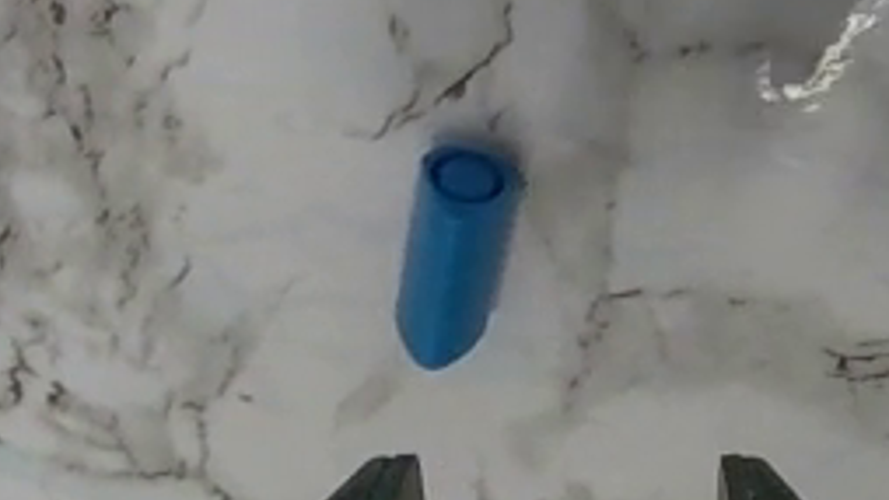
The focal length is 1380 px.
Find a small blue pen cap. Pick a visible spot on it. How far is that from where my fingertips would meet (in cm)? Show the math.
Where the fingertips would meet: pixel (569, 497), depth: about 14.9 cm
Small blue pen cap: pixel (470, 187), depth: about 17.2 cm
Ahead = object depth - fingertip depth = 17.2 - 14.9 = 2.3 cm
Right of the fingertips: about -1.3 cm
Down from the fingertips: about -3.6 cm
Straight-line distance = sqrt(ahead^2 + right^2 + down^2) = sqrt(2.3^2 + (-1.3)^2 + (-3.6)^2) = 4.5 cm
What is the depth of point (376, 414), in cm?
21.5
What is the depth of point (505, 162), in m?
0.17
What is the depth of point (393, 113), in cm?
16.9
